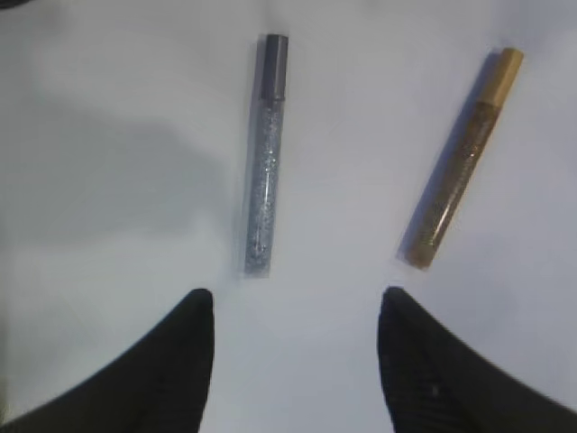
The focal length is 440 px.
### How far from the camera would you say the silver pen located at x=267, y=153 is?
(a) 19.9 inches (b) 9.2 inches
(b) 9.2 inches

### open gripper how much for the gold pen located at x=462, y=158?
0.5 inches

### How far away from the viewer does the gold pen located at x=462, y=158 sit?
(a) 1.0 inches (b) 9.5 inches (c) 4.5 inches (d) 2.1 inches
(b) 9.5 inches

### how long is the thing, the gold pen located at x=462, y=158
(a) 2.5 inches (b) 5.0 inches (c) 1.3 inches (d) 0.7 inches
(b) 5.0 inches

